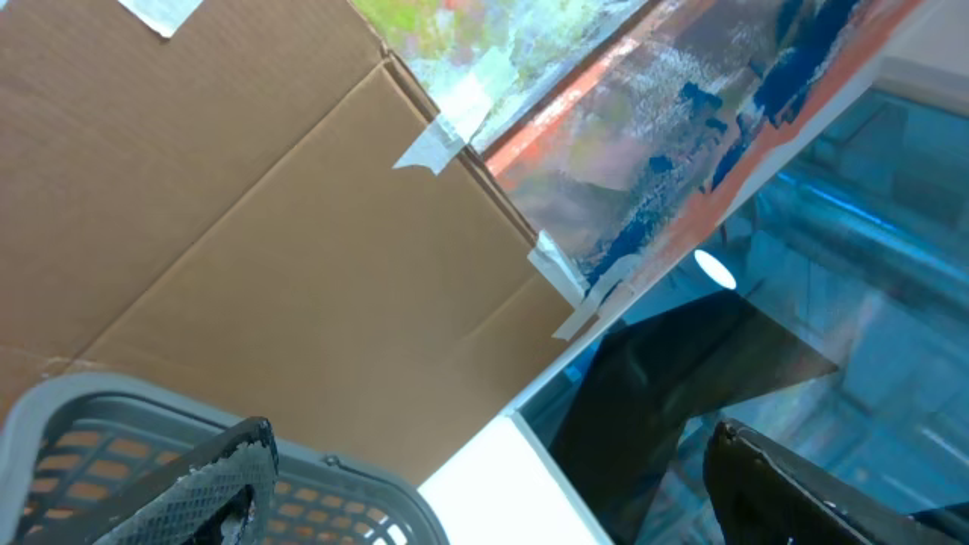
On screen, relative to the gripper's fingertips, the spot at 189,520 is lower.
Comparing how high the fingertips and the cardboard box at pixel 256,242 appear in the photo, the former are lower.
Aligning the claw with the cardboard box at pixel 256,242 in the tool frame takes 23 centimeters left and 11 centimeters down.
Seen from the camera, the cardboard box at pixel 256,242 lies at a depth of 48 centimeters.
